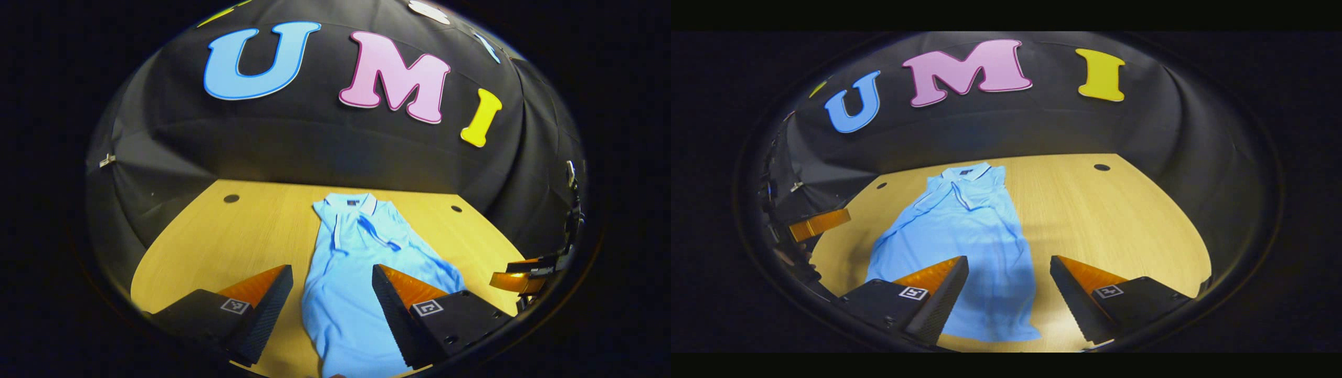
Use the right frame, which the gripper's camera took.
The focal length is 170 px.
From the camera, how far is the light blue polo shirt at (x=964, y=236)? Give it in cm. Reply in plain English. The camera sees the light blue polo shirt at (x=964, y=236) at a depth of 34.2cm.
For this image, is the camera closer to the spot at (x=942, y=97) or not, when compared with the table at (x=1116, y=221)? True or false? false
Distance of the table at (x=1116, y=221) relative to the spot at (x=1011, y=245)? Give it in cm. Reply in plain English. Measured in 3D, the distance from the spot at (x=1011, y=245) to the table at (x=1116, y=221) is 24.5cm.
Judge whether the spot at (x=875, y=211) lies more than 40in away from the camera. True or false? false
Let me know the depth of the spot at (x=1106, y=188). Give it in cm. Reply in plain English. Along the camera's viewing axis, the spot at (x=1106, y=188) is 42.3cm out.
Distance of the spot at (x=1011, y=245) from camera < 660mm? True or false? true
